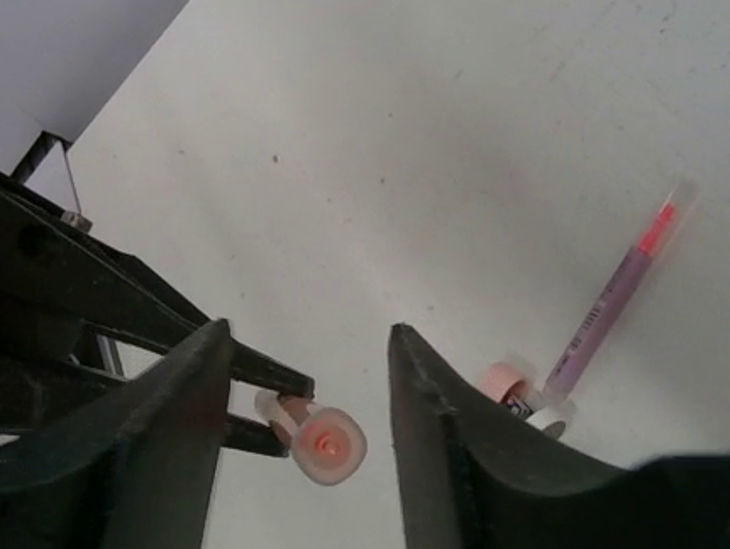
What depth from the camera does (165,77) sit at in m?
0.623

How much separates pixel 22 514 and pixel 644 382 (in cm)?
30.0

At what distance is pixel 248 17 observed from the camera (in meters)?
0.569

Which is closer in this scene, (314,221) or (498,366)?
(498,366)

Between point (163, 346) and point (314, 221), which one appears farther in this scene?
point (314, 221)

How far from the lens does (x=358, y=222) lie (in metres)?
0.431

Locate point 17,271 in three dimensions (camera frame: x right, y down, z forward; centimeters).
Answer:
(-7.6, -0.1, 14.2)

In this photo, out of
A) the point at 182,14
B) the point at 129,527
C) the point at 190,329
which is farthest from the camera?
the point at 182,14

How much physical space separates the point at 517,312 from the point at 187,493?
0.274m

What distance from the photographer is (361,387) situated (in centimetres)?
39.3

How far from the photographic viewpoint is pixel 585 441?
1.026 feet

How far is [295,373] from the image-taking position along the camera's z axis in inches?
7.05

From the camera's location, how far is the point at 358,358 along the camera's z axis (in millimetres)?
401

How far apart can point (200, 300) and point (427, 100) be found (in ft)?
0.734

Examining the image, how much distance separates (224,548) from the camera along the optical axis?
1.379 feet

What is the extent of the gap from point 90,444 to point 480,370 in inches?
11.49

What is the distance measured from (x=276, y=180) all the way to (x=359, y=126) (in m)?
0.077

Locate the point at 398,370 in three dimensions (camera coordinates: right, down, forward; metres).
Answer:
(0.006, 0.017, 0.121)

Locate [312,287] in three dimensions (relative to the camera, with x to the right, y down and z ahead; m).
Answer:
(-0.035, 0.008, 0.438)

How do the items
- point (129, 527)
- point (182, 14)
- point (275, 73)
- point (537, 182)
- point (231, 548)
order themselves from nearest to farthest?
point (129, 527)
point (537, 182)
point (231, 548)
point (275, 73)
point (182, 14)

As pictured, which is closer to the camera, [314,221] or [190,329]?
[190,329]

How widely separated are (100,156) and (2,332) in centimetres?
54.8

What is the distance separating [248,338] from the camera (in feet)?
1.508
